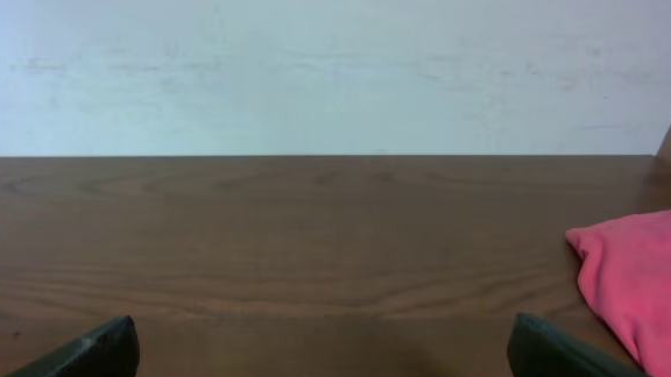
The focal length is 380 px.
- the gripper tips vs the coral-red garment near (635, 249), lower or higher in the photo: lower
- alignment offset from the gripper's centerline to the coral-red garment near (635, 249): right by 31.9 cm; down by 12.6 cm
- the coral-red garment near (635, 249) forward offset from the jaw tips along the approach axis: 25.9 cm
